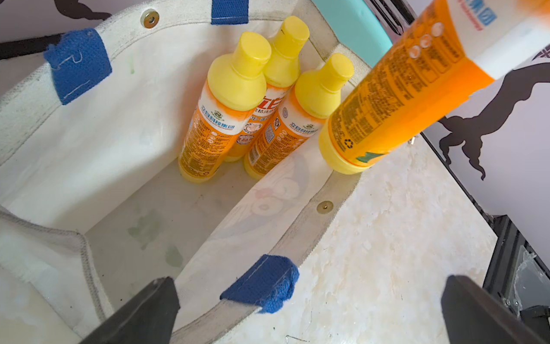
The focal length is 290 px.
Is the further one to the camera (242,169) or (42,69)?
(242,169)

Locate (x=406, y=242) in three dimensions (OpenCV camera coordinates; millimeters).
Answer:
(251, 124, 544)

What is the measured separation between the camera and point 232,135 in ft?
1.014

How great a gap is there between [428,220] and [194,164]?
483 millimetres

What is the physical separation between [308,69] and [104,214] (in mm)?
279

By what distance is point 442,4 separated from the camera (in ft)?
0.404

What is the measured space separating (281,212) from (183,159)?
0.184 meters

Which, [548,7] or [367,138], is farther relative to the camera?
[367,138]

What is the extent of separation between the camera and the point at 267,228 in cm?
24.6

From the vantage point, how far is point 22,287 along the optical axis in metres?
0.323

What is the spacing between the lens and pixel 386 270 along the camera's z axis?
503 mm

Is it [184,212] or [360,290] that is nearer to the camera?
[184,212]

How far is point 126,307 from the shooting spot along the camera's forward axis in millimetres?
90

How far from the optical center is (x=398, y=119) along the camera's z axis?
16.7 centimetres

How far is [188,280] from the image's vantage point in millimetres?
230

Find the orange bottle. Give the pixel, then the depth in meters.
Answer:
(406, 95), 0.154 meters

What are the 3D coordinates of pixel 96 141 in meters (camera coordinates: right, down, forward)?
(-0.147, -0.026, 0.258)

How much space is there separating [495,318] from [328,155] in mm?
167
